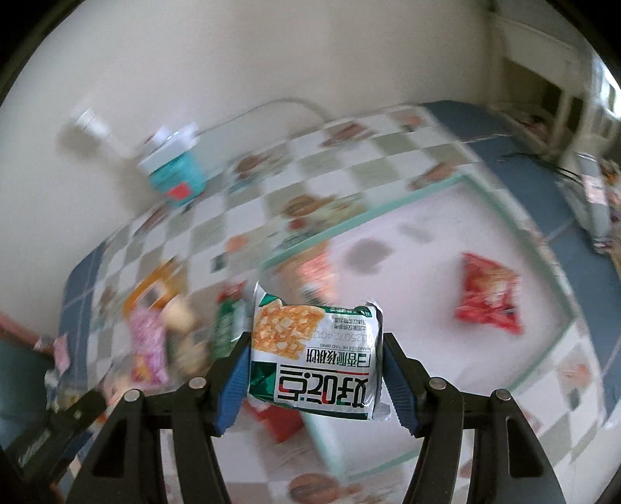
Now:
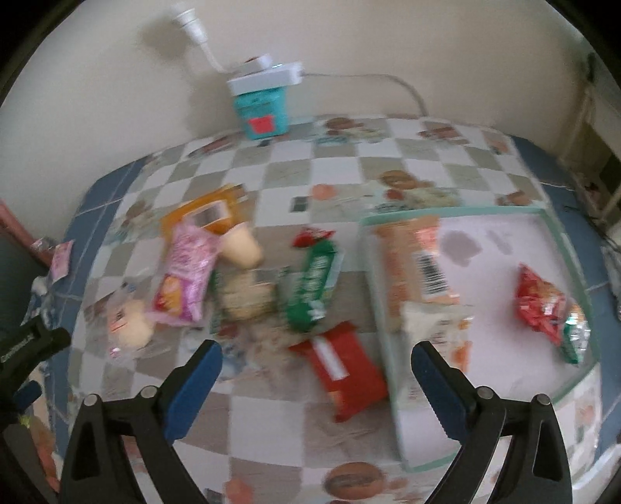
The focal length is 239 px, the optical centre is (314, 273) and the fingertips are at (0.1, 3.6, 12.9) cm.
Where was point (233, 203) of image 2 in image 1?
[169, 278]
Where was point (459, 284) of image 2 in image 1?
[368, 297]
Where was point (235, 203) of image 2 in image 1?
[170, 278]
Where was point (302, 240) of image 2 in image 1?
[223, 297]
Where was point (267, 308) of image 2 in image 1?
[206, 362]
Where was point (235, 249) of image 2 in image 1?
[173, 321]
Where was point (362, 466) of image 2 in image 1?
[313, 477]
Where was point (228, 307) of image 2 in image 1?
[183, 366]
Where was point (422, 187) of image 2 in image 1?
[325, 204]
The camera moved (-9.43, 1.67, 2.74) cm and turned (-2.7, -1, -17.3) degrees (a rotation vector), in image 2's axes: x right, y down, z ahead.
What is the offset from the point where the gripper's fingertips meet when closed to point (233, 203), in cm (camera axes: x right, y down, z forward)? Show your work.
Match in image 1: (169, 278)
Lens distortion: too large to triangulate
Depth by eye: about 26.2 cm
Right of the camera: about -9.5 cm
Down from the camera: about -8.3 cm
From the fingertips = (right, down, depth) - fingertips = (-9.5, -8.3, 26.2) - (0.1, 3.6, 12.9) = (-9.6, -11.9, 13.3) cm
Would the fingertips close on that exact spot? no
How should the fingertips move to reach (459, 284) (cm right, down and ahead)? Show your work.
Match in image 1: (368, 297)
Lens distortion: too large to triangulate
Depth by eye: about 21.1 cm
Right of the camera: about 14.7 cm
Down from the camera: about 1.2 cm
From the fingertips = (right, down, depth) - fingertips = (14.7, 1.2, 21.1) - (0.1, 3.6, 12.9) = (14.6, -2.4, 8.2) cm
Would the fingertips close on that exact spot? no
